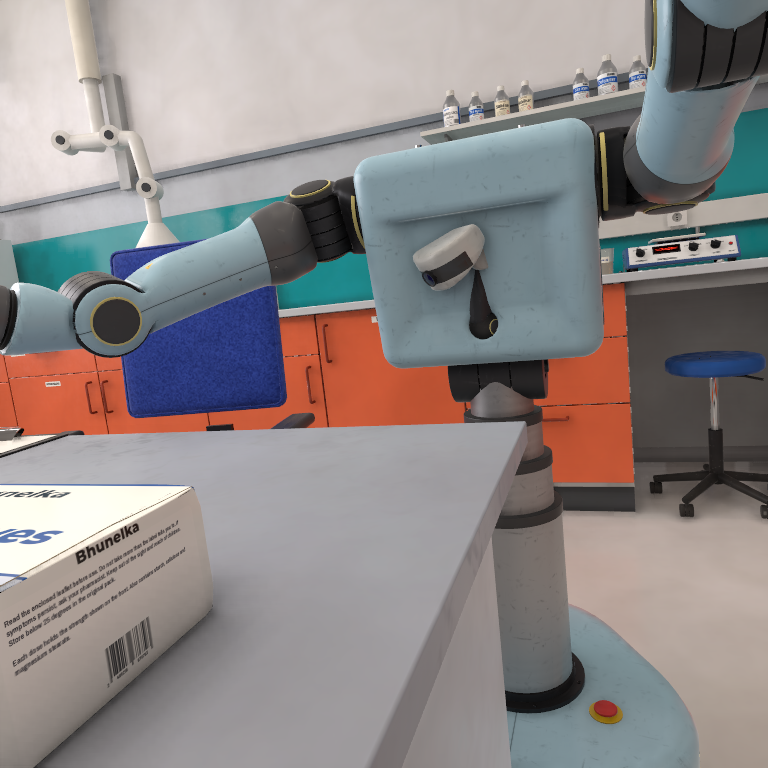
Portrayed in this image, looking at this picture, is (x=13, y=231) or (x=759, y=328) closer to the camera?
(x=759, y=328)

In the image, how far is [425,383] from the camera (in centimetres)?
236.8

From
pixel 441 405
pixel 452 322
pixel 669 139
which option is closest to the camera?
pixel 669 139

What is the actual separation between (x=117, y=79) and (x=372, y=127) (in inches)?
62.36

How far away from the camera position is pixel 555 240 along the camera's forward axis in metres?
0.75

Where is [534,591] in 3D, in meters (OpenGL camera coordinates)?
(0.227, -0.313, -0.897)

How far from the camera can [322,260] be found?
901mm

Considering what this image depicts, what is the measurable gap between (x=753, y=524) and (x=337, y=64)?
2.74 metres

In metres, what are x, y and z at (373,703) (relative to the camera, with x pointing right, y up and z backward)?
(-0.004, -0.118, -0.219)

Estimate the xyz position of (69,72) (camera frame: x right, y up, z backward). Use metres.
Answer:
(-1.856, 1.838, -3.513)

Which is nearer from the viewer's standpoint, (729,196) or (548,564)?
(548,564)

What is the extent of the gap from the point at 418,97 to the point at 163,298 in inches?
100.01

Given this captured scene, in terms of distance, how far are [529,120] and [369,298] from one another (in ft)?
3.71

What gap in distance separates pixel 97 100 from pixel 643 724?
381.1 cm

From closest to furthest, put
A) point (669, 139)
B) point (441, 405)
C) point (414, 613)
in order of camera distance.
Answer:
point (414, 613), point (669, 139), point (441, 405)

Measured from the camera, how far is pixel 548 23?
2.65m

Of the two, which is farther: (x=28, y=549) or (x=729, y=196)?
(x=729, y=196)

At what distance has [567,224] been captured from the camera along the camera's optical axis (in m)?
0.73

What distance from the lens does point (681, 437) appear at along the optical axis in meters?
2.67

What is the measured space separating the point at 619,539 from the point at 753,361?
30.46 inches

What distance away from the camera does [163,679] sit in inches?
9.75

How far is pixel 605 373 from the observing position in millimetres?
2140

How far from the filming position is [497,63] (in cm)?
274.5
